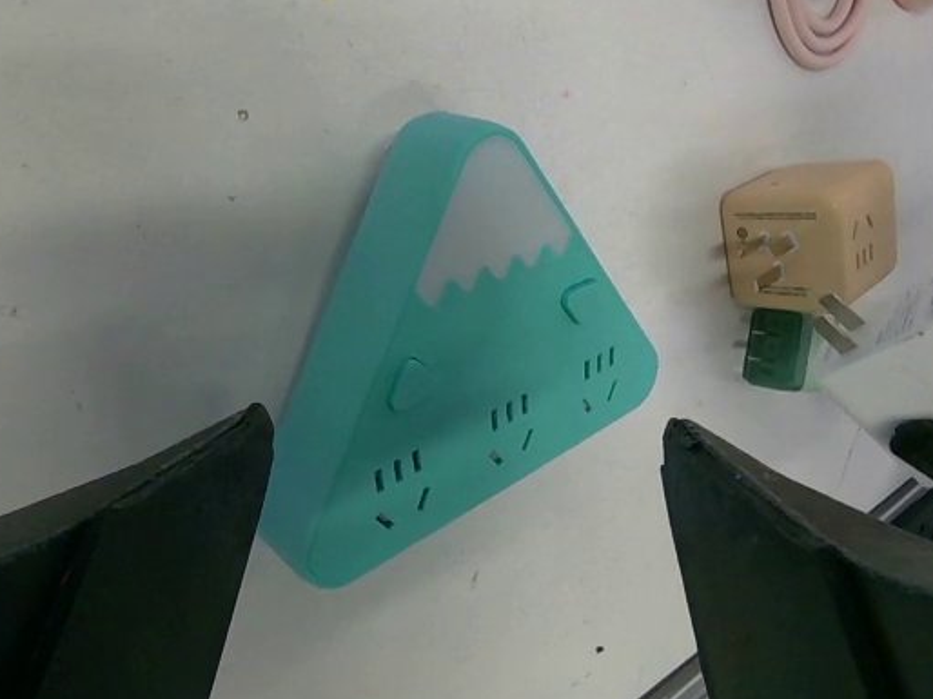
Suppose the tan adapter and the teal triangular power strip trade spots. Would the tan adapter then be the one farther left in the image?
yes

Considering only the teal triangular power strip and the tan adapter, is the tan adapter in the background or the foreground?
the background

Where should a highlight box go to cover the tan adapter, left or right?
right

